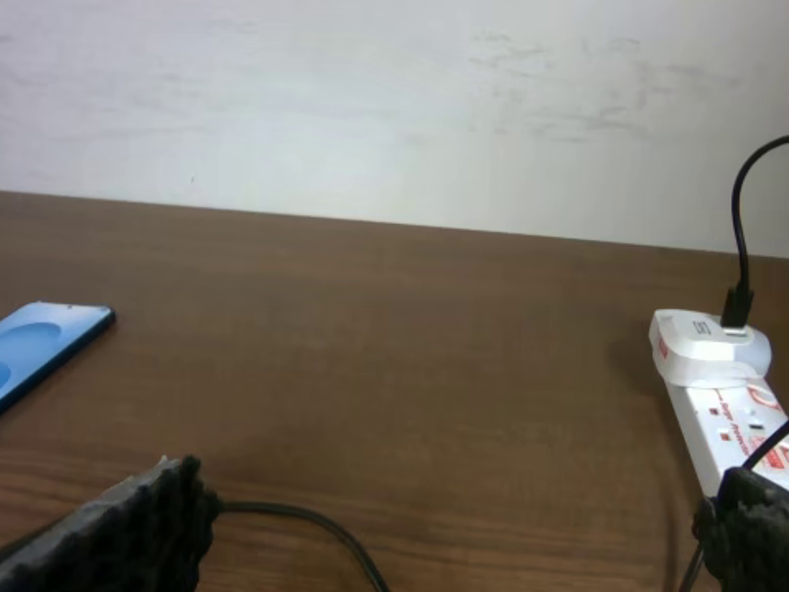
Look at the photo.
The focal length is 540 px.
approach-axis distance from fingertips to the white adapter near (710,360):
224 millimeters.
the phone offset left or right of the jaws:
Left 315 millimeters.
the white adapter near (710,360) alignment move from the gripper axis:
Right 158 millimeters and down 110 millimeters.
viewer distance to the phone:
368 millimeters.
